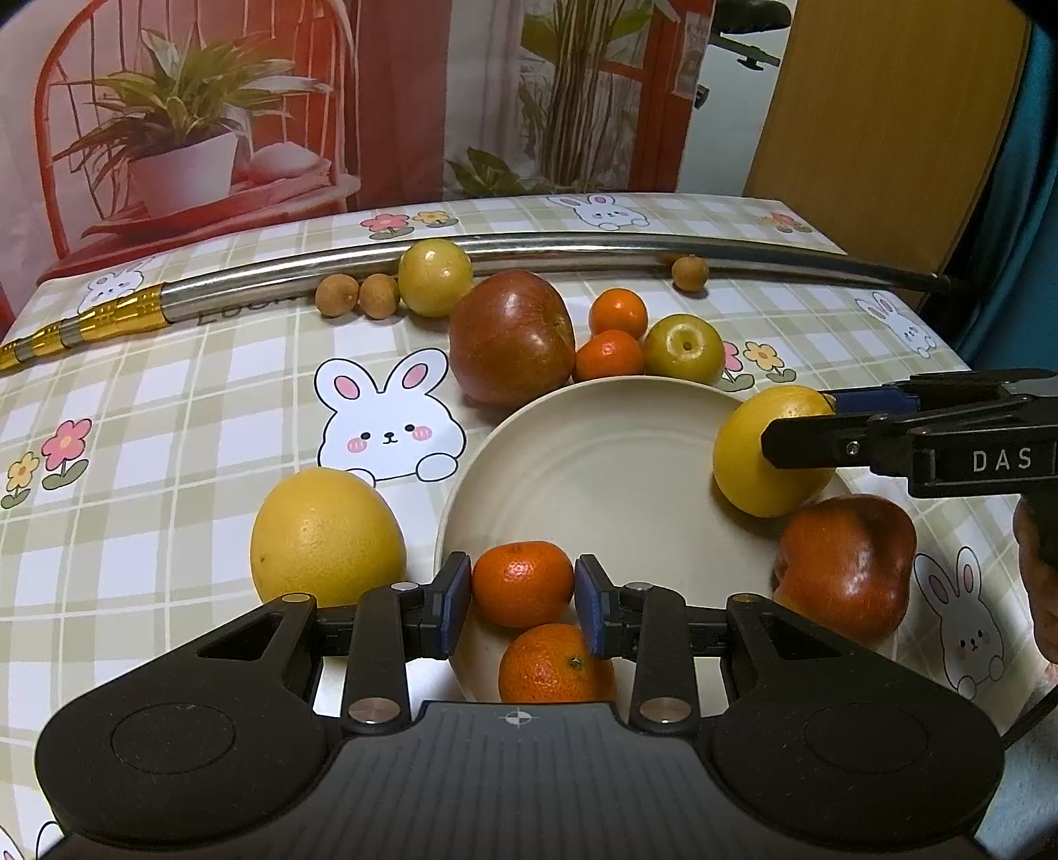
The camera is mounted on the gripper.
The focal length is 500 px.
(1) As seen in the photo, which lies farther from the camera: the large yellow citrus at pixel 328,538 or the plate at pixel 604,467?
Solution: the plate
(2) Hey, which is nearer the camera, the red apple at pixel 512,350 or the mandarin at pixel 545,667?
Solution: the mandarin
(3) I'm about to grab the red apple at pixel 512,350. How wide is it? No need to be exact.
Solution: 6cm
